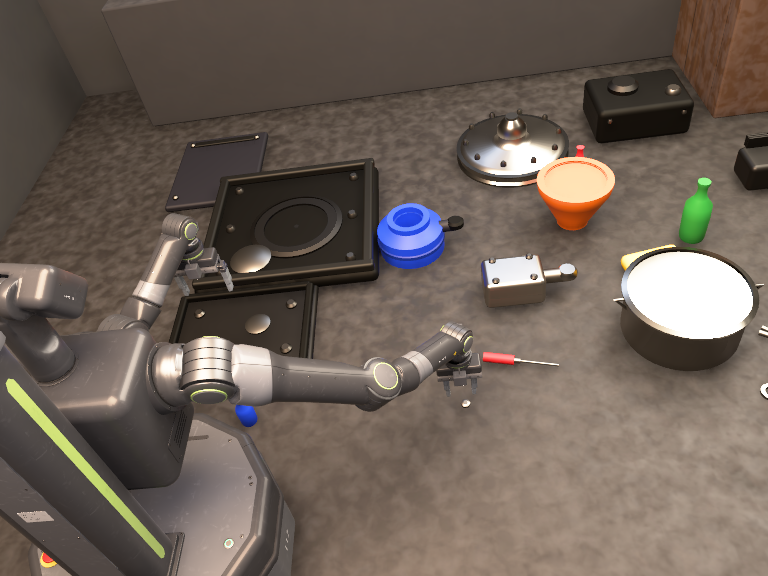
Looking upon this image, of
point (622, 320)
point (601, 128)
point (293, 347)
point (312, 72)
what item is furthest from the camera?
point (312, 72)

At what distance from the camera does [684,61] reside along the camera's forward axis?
271.8 centimetres

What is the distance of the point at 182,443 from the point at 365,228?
3.710 feet

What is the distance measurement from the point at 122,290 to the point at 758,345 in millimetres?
1986

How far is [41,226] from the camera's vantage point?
2.647 meters

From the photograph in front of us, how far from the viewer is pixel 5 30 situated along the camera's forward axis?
2.792 meters

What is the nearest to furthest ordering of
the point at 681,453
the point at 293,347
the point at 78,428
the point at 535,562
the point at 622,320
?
the point at 78,428
the point at 535,562
the point at 681,453
the point at 622,320
the point at 293,347

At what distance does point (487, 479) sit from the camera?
5.323ft

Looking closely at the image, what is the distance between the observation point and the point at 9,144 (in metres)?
2.737

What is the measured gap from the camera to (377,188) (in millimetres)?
2442

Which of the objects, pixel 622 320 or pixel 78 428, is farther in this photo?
pixel 622 320

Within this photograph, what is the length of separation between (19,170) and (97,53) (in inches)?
31.57

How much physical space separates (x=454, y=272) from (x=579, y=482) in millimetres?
790

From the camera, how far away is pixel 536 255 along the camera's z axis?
1996 millimetres

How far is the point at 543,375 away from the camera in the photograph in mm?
1810

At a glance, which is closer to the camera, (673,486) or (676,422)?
(673,486)

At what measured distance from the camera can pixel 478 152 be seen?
246.9cm

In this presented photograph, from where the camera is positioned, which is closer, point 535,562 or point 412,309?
point 535,562

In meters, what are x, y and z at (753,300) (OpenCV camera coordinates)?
(0.939, 0.032, 1.690)

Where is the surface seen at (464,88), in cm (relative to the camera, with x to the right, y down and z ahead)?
(35.3, -87.6, 291.9)

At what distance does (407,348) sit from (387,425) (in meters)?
0.264

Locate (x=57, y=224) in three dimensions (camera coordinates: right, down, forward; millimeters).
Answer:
(-1297, -252, 2641)

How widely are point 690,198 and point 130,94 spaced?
2669mm
